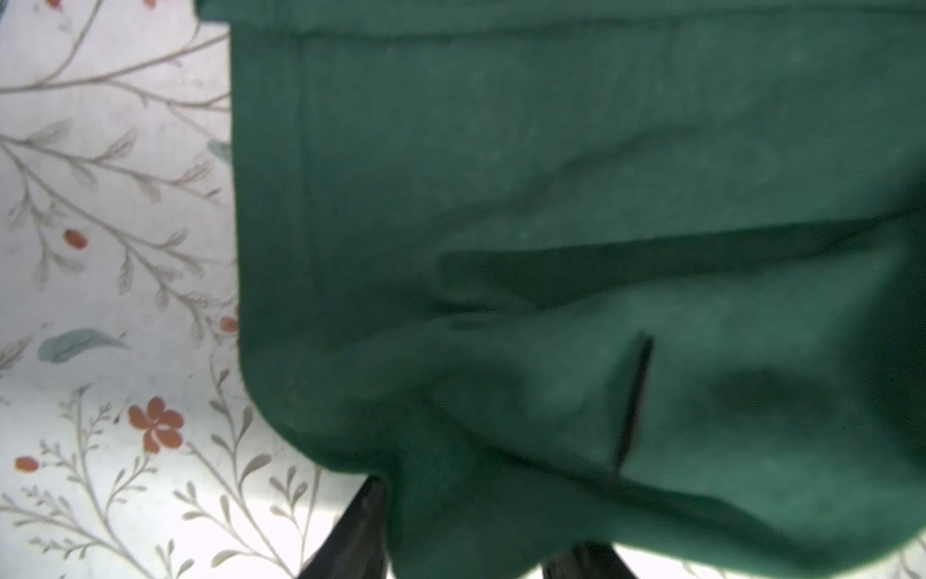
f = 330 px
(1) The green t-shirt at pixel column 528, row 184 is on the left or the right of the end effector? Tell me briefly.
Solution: Right for the green t-shirt.
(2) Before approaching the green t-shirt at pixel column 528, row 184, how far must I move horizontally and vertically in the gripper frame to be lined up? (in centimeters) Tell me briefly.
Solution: Shift 2 centimetres right and 7 centimetres up.
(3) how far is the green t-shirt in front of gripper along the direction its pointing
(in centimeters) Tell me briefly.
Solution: 3 centimetres from the fingertips.
